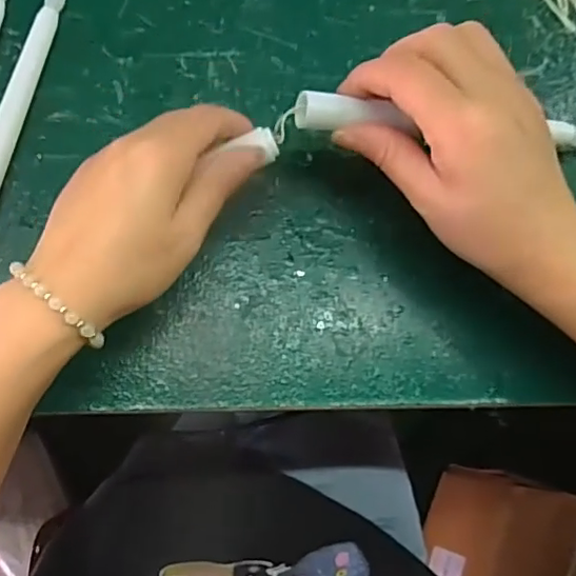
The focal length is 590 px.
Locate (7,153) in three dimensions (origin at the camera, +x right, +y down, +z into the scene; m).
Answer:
(-0.155, -0.074, 0.310)

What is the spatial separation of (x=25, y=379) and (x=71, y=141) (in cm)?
15.5

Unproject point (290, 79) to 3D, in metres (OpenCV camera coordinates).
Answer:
(-0.002, -0.119, 0.350)

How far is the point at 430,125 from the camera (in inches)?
10.63

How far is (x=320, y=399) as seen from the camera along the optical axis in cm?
31.4

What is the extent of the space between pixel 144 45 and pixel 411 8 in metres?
0.16

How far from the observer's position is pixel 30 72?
0.32 m

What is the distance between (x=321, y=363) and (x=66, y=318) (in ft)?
0.47

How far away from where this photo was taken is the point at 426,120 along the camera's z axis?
0.885 ft

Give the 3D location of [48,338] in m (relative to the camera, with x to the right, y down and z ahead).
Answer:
(-0.098, 0.021, 0.228)

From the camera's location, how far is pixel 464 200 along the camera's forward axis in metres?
0.28

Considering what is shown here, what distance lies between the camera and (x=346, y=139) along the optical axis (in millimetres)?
292

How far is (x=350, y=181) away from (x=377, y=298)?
0.218 feet

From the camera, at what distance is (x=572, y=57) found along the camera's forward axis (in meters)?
0.38

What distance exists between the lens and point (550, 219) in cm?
27.5

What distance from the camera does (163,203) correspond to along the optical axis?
0.24 metres

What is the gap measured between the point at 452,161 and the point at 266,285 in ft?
0.36

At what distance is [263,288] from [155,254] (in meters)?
0.09

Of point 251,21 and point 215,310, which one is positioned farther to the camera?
point 251,21
